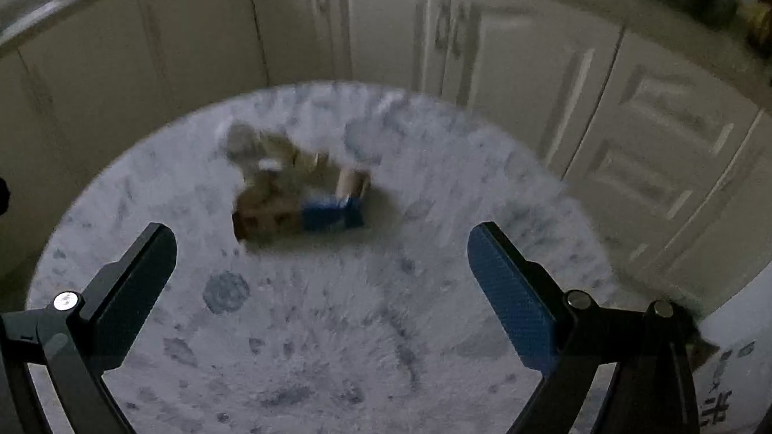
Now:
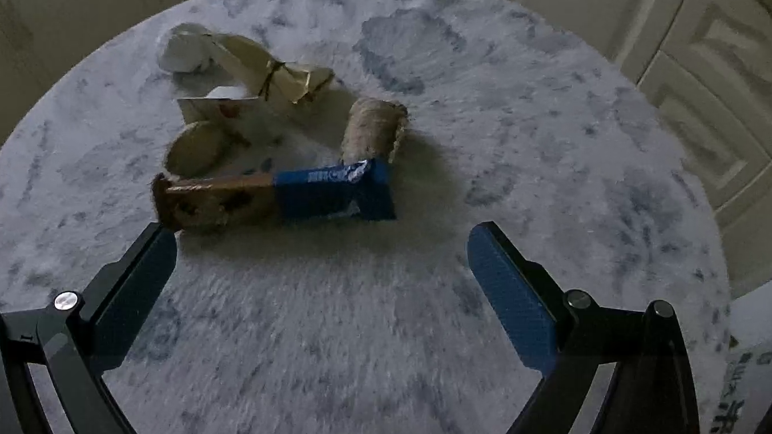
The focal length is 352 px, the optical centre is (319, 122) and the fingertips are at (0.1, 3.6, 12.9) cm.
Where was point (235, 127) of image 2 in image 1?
[275, 184]
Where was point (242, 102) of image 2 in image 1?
[279, 170]
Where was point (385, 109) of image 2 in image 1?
[358, 171]
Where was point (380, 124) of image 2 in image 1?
[355, 178]
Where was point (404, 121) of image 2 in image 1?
[368, 179]
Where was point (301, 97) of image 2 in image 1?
[312, 167]
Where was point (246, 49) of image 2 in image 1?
[276, 139]
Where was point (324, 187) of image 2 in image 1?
[328, 210]
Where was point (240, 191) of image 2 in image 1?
[282, 213]
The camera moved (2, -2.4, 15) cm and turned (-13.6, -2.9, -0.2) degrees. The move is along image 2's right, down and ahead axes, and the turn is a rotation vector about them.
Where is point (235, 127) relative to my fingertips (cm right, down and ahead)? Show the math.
Same point in image 1: (275, 184)
Lens distortion: small
Corrected for the turn = (275, 184) rotated by (13.6, 2.9, 0.2) degrees = (293, 100)
Disparity in x = 293 - 235 = 58 px
Pixels from centre = 293 - 319 = -26 px
Depth = (focal length * move right - pixels from centre * move ahead) / disparity = (352 * 2 - (-26) * 15) / 58 = (704 - (-390)) / 58 = 1094 / 58 = 18.9 cm
Right of the camera = (x - centre x) * depth / focal length = (235 - 319) * 18.9 / 352 = -4.5 cm
Down from the camera = (y - centre y) * depth / focal length = (127 - 122) * 18.9 / 352 = 0.3 cm
Offset = (right, down, depth) - fingertips = (-4.5, 0.3, 18.9) - (0.1, 3.6, 12.9) = (-4.6, -3.3, 6.0) cm
If I closed now, would that point be between the fingertips? no
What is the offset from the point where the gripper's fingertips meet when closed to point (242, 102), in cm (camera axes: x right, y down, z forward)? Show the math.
Same point in image 1: (279, 170)
Lens distortion: small
Corrected for the turn = (279, 170) rotated by (13.6, 2.9, 0.2) degrees = (297, 86)
Disparity in x = 297 - 242 = 55 px
Pixels from centre = 297 - 319 = -22 px
Depth = (focal length * move right - pixels from centre * move ahead) / disparity = (352 * 2 - (-22) * 15) / 55 = (704 - (-330)) / 55 = 1034 / 55 = 18.8 cm
Right of the camera = (x - centre x) * depth / focal length = (242 - 319) * 18.8 / 352 = -4.1 cm
Down from the camera = (y - centre y) * depth / focal length = (102 - 122) * 18.8 / 352 = -1.1 cm
Offset = (right, down, depth) - fingertips = (-4.1, -1.1, 18.8) - (0.1, 3.6, 12.9) = (-4.2, -4.7, 5.9) cm
If I closed now, would that point be between the fingertips? no
